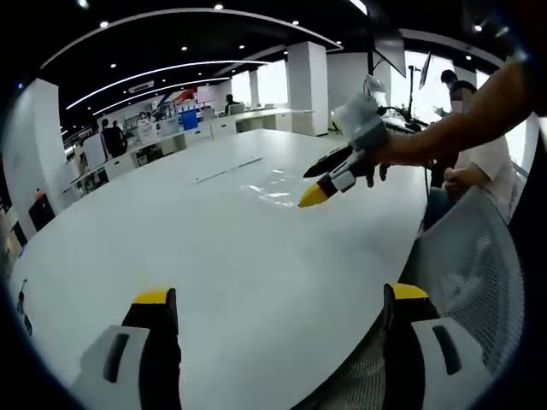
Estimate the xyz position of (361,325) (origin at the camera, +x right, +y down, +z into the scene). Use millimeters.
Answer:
(101, 147, 172)

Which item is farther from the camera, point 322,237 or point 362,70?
point 362,70

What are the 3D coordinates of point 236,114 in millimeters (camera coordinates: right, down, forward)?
(-1060, -2293, 4004)

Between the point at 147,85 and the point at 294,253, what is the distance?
21.871 ft

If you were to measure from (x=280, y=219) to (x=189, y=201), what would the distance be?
26.7 centimetres

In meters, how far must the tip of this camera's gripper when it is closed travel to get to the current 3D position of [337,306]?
0.14

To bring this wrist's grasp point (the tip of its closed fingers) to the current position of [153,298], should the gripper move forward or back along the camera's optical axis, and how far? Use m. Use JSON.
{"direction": "back", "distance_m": 0.052}

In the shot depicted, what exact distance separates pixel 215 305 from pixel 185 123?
8.386ft

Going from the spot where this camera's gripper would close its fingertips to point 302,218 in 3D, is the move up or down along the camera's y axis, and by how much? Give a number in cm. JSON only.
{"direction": "up", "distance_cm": 2.7}

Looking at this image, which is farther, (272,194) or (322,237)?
(272,194)

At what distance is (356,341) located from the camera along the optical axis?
0.15 meters

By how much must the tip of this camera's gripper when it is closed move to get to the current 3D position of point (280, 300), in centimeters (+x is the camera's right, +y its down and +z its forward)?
(0.5, 7.3, 9.3)

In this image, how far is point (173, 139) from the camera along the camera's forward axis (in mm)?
2453

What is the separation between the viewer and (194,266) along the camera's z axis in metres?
0.27

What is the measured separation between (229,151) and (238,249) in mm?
672

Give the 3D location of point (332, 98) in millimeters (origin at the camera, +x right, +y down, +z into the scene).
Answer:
(1532, -3118, 4425)

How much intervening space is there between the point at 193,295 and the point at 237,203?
0.25 metres

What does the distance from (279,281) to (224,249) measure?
117 millimetres

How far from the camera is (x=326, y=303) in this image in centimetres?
20.6

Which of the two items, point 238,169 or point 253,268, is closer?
point 253,268

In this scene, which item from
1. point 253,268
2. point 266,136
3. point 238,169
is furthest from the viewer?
point 266,136

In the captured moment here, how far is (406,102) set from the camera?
3.13 meters

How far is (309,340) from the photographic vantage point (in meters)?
0.17

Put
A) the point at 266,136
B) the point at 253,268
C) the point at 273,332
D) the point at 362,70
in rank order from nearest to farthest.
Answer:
the point at 273,332
the point at 253,268
the point at 266,136
the point at 362,70

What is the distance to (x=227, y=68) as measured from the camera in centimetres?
533.2

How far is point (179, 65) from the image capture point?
341.5cm

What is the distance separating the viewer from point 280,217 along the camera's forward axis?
37.2 centimetres
